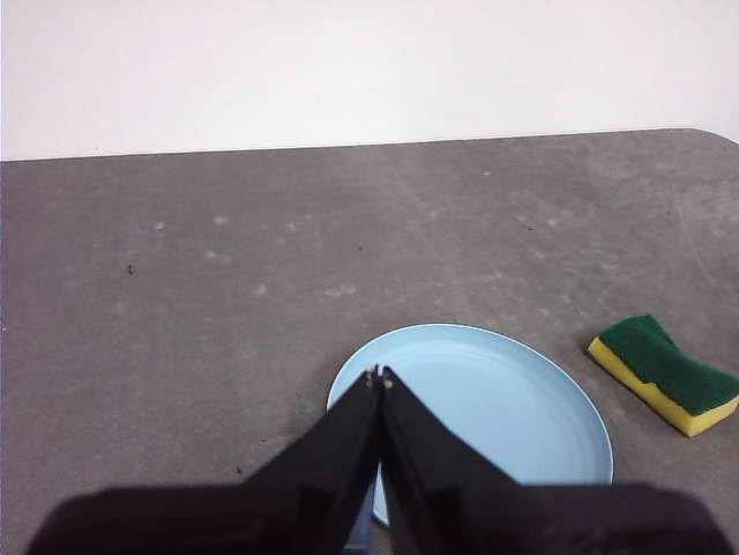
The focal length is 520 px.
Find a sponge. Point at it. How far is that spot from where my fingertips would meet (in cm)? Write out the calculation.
Where the fingertips would meet: at (382, 404), depth ~ 12.3 cm
Sponge: at (666, 371), depth ~ 43.4 cm
Forward = object depth - fingertip depth = 43.4 - 12.3 = 31.1 cm
Right of the fingertips ~ 23.6 cm
Down from the fingertips ~ 4.7 cm
Straight-line distance = sqrt(forward**2 + right**2 + down**2) = sqrt(31.1**2 + 23.6**2 + 4.7**2) = 39.3 cm
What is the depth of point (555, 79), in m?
0.884
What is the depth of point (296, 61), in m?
0.730
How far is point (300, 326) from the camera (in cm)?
47.9
